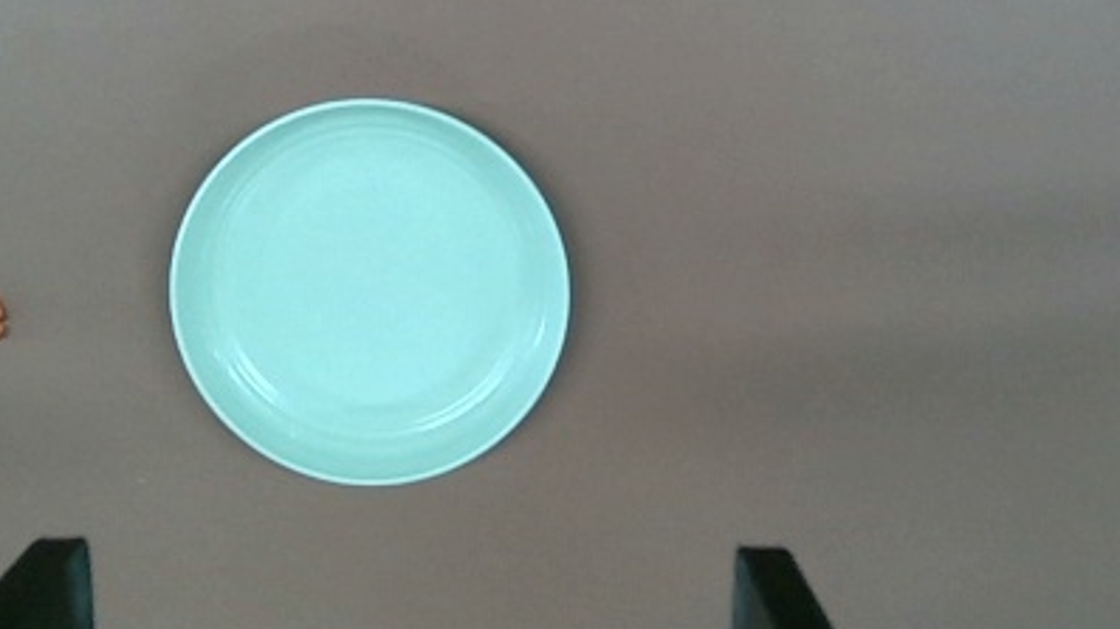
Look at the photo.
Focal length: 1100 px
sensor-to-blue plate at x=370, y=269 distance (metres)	0.563
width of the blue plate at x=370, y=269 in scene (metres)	0.198
